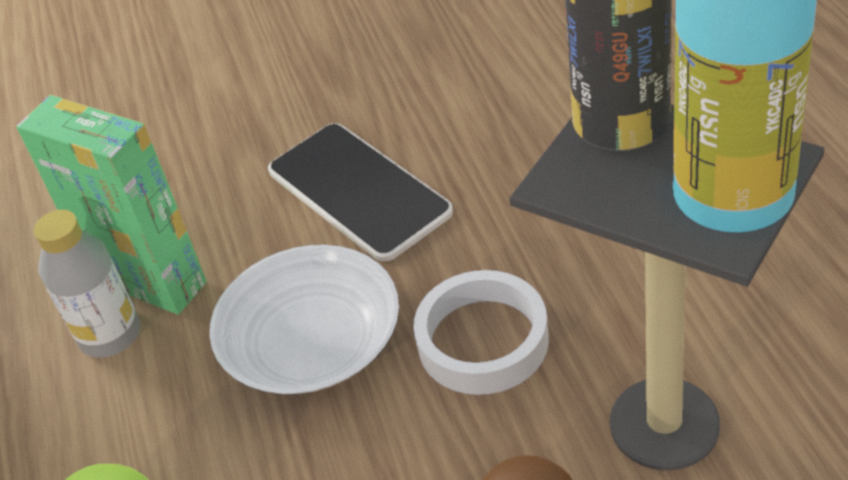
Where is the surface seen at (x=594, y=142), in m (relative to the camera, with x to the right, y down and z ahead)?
(0.092, -0.052, 0.664)

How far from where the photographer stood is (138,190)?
0.863 meters

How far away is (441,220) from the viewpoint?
0.971 meters

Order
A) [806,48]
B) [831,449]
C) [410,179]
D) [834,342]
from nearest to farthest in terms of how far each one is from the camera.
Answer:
[806,48] → [831,449] → [834,342] → [410,179]

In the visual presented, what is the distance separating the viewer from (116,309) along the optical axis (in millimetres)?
906

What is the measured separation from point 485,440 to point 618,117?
27.9cm

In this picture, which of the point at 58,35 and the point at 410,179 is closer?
the point at 410,179

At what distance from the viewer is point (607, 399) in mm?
839

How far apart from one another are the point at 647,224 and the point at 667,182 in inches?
1.26

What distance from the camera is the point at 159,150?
1.085m

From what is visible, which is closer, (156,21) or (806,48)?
(806,48)

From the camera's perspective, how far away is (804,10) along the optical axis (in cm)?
52.9

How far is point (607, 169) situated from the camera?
2.160 feet

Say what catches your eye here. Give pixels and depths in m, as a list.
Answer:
- bowl (304, 319): 0.921 m

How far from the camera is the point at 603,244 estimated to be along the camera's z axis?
36.90 inches

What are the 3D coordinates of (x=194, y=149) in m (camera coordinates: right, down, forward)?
(-0.201, -0.079, 1.079)

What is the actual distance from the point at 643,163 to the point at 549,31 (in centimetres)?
49.1

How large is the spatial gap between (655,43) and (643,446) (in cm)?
29.8
